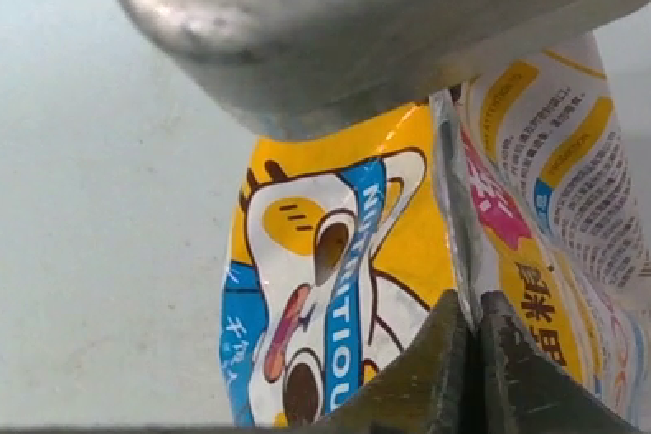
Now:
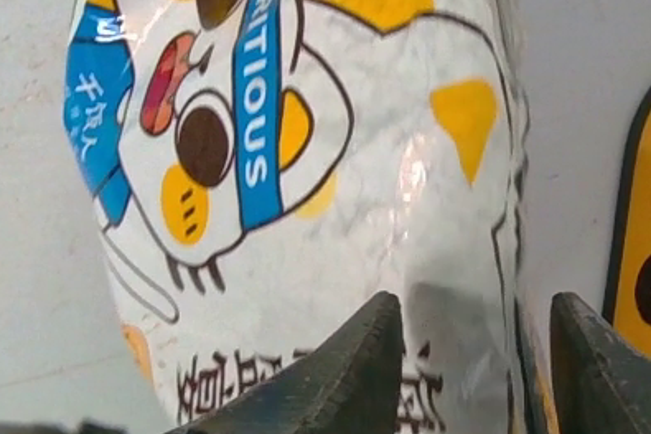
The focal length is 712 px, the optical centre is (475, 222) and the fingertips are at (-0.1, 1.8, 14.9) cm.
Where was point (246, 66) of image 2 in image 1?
[334, 333]
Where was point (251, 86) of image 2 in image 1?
[338, 352]
